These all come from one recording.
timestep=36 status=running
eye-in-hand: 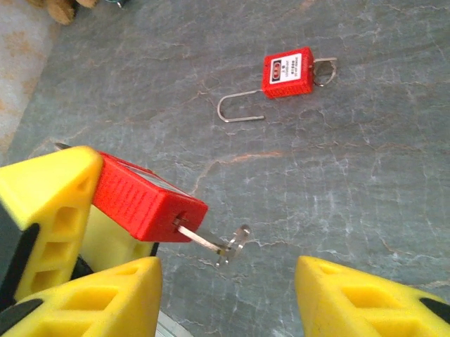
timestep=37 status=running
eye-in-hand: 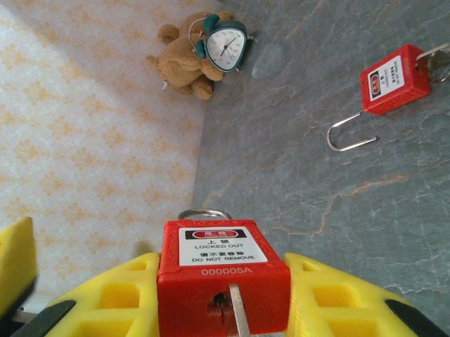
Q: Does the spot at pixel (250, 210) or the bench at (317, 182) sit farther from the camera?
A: I'd go with the spot at pixel (250, 210).
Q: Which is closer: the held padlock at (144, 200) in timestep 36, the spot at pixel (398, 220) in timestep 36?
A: Looks like the held padlock at (144, 200) in timestep 36.
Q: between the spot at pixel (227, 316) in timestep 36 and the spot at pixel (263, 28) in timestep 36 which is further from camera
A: I'd go with the spot at pixel (263, 28) in timestep 36.
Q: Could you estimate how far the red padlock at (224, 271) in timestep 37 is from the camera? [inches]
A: It's roughly 2.9 inches from the lens.
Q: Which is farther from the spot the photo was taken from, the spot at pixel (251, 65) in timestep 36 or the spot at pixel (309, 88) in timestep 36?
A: The spot at pixel (251, 65) in timestep 36 is further away.
